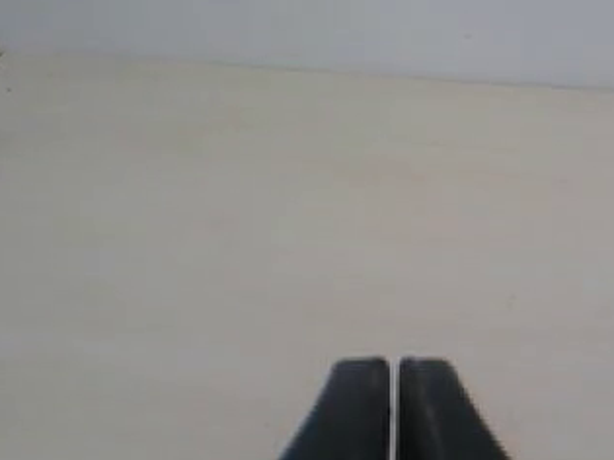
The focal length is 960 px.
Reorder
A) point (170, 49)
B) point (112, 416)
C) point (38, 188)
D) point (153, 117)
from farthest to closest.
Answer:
point (170, 49) → point (153, 117) → point (38, 188) → point (112, 416)

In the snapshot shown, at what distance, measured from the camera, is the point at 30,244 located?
51.2 centimetres

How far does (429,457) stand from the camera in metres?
0.091

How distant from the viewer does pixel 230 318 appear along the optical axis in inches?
17.92

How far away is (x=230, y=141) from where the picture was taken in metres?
0.606

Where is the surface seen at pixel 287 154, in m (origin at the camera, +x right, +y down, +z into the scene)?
(-0.012, -0.046, 0.590)

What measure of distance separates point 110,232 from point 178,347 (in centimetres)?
10.7

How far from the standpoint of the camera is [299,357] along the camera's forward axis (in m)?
0.430

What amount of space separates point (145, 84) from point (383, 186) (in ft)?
0.701

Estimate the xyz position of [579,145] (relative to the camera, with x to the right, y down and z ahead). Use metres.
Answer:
(0.172, -0.053, 0.592)

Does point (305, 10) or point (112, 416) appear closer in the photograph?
point (112, 416)

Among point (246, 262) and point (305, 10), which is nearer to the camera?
point (246, 262)

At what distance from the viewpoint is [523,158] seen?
1.900 ft

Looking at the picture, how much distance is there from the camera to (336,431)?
97 mm

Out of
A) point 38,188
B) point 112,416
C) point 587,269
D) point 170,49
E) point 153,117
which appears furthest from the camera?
point 170,49

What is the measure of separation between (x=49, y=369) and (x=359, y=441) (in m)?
0.356

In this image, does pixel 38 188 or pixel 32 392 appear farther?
pixel 38 188

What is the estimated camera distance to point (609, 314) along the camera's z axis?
0.449 metres

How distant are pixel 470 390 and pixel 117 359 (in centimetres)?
15.4

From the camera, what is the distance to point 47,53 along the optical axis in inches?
28.63

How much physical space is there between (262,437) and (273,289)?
3.90 inches

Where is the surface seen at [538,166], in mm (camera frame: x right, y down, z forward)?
(140, -38, 569)

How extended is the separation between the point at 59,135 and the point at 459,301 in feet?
0.953
